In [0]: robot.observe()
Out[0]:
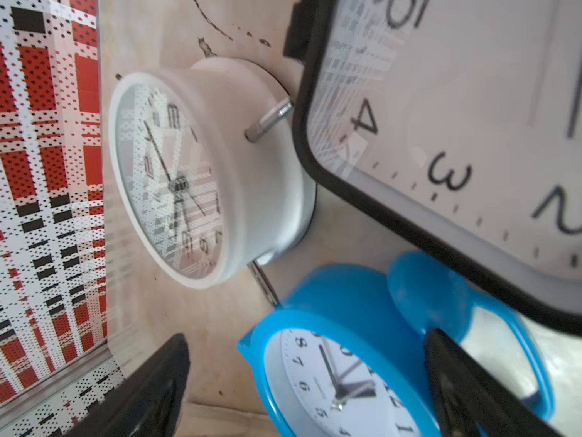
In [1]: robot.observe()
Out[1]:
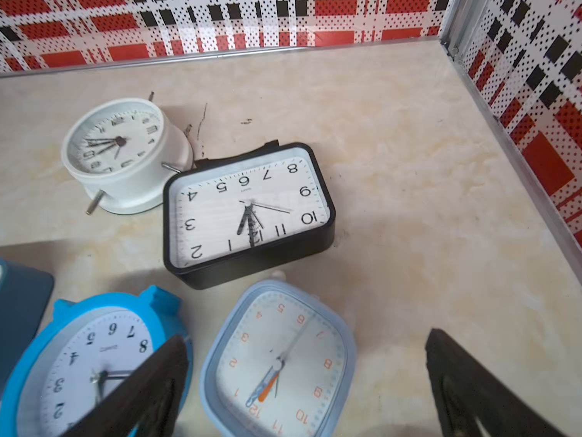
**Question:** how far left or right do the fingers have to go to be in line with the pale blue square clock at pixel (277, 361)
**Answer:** left by 1.7 cm

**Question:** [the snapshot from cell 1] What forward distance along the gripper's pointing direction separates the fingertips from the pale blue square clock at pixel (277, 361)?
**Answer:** around 4.7 cm

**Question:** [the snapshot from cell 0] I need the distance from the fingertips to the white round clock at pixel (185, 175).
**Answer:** around 9.6 cm

